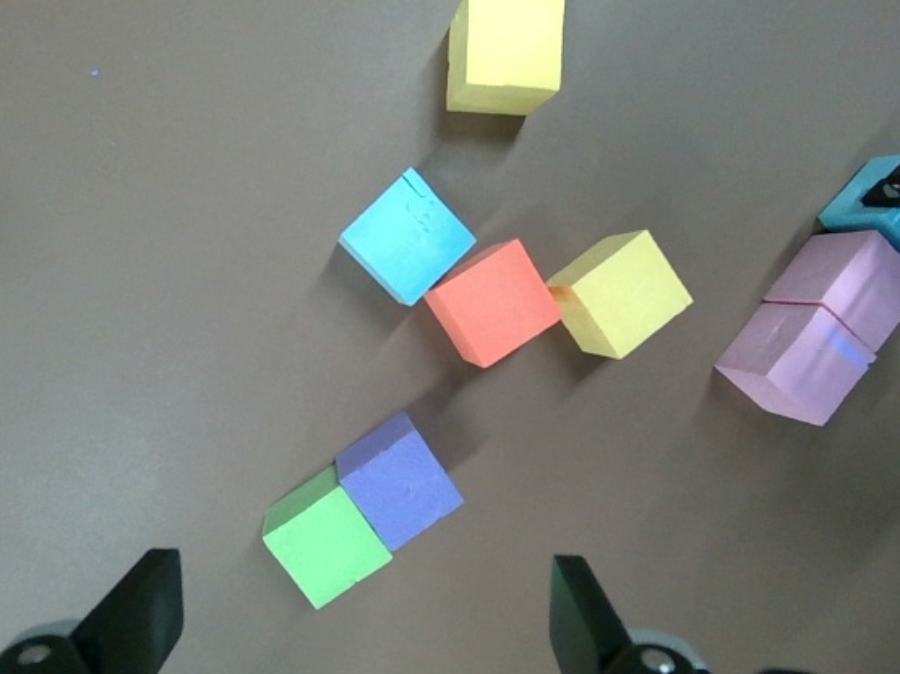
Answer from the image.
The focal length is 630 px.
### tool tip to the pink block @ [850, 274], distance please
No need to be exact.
Something like 43 centimetres.

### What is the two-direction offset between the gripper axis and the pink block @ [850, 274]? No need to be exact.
In gripper coordinates, pointing the fingers straight at the pink block @ [850, 274] calls for a shift of 32 centimetres to the right and 9 centimetres up.

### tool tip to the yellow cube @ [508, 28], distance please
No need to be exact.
Something like 34 centimetres.

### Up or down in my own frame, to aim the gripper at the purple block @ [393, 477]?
Move the gripper down.

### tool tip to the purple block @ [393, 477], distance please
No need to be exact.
Something like 23 centimetres.

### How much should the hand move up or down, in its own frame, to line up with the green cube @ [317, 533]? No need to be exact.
The up/down offset of the green cube @ [317, 533] from the tool axis, in the tool frame, is 7 centimetres down.

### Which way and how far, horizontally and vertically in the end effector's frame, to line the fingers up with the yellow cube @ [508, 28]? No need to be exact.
Move 7 centimetres to the right and 24 centimetres up.

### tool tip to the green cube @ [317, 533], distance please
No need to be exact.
Something like 24 centimetres.

